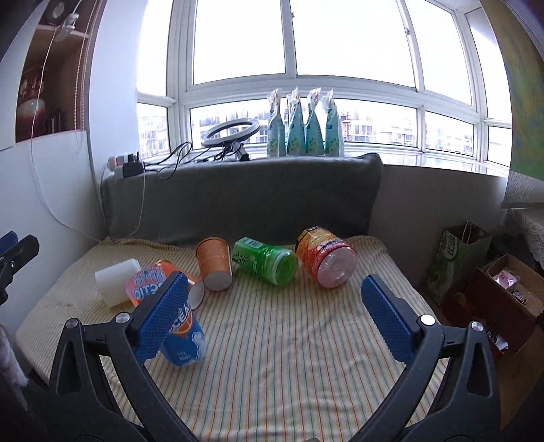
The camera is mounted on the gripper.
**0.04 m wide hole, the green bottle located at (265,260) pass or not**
no

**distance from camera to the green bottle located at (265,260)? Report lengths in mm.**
348 mm

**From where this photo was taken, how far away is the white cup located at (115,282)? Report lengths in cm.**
28.1 cm

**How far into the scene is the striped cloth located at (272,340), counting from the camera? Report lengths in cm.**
24.9 cm

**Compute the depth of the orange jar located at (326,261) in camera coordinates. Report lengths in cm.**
31.5 cm

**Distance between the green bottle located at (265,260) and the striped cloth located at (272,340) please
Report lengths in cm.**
13.7 cm

